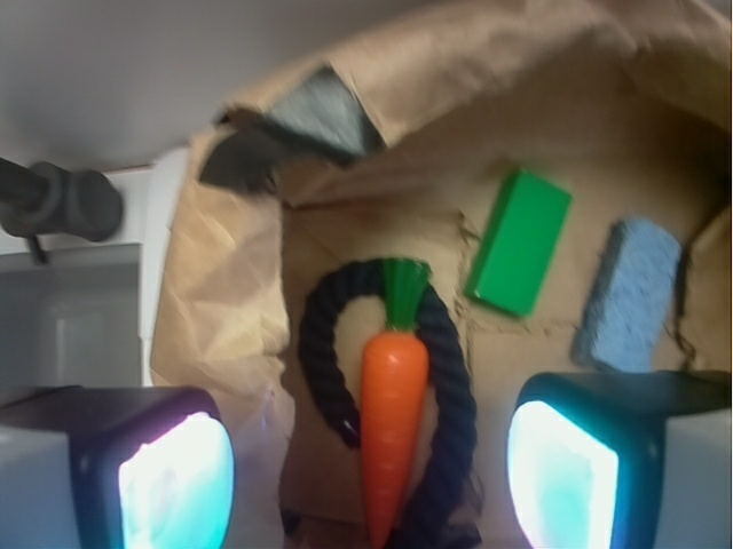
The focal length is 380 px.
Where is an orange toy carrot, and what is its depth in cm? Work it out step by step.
Position in the image: (393, 395)
Edge pixels: (361, 401), (423, 405)
Size in pixels = √((423 - 361)² + (405 - 401)²) = 62 px
True size ≈ 2.6 cm
Distance = focal length · true size / size in pixels = 380 · 2.6 / 62 = 15.9 cm
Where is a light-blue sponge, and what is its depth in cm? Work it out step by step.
Position in the image: (631, 294)
Edge pixels: (593, 284), (670, 310)
Size in pixels = √((670 - 593)² + (310 - 284)²) = 81 px
True size ≈ 3.2 cm
Distance = focal length · true size / size in pixels = 380 · 3.2 / 81 = 15.0 cm
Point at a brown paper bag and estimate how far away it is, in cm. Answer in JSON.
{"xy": [229, 296], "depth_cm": 8.5}
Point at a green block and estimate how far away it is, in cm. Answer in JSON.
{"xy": [520, 240], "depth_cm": 16.5}
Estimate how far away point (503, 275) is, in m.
0.164
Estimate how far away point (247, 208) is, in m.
0.078
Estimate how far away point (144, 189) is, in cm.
23.2
